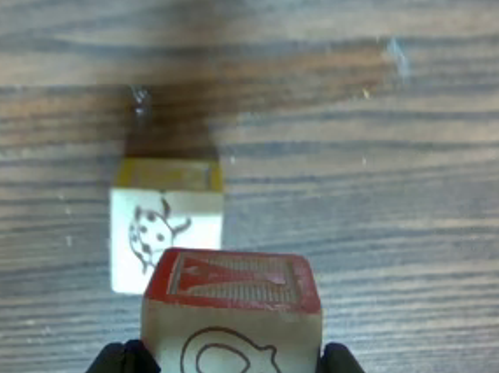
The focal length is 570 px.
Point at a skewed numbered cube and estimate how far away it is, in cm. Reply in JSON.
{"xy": [230, 303], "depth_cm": 9.3}
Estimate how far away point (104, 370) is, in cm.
8.4
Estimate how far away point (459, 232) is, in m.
0.187
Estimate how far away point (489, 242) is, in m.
0.188
